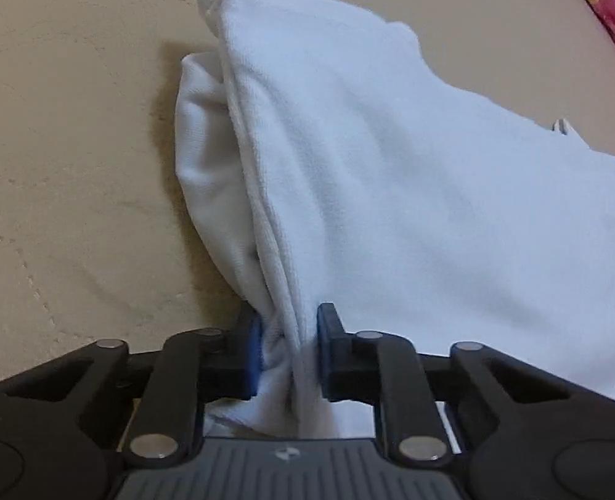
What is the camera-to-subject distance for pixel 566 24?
0.651 meters

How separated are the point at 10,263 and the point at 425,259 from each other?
0.154m

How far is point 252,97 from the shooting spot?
15.0 cm

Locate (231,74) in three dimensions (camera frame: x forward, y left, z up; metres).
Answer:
(0.152, 0.027, 0.061)

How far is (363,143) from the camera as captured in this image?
17.4cm

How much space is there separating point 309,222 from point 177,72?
99mm

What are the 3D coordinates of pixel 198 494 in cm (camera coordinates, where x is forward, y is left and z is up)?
(5.6, 1.5, -3.5)

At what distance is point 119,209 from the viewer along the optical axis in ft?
0.517

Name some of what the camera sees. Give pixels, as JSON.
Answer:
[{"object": "white garment", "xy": [427, 185]}]

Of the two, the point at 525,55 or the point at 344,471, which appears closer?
the point at 344,471

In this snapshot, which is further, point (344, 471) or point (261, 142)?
point (261, 142)

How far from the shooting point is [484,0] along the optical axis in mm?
437

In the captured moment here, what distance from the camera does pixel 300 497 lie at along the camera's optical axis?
0.187 feet

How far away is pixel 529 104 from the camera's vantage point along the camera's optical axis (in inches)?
15.38

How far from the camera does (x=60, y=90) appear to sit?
157 mm

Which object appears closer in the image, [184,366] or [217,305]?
[184,366]

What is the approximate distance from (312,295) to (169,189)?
7.1 cm
